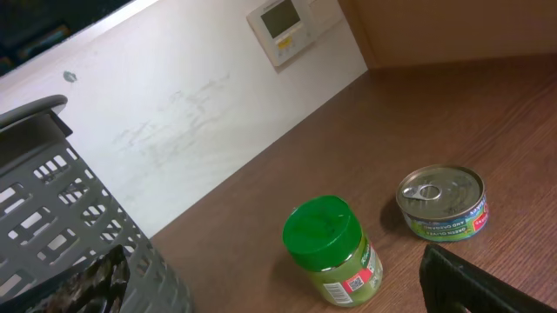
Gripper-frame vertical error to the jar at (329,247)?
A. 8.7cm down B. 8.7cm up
A
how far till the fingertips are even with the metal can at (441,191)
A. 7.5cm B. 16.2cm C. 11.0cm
B
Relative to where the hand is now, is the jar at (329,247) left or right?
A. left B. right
B
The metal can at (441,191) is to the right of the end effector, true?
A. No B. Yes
B
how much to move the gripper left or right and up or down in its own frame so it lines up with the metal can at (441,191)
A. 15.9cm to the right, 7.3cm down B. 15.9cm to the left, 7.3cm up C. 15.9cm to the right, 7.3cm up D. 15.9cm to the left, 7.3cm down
A
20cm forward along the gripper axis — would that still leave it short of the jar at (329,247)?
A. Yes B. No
B
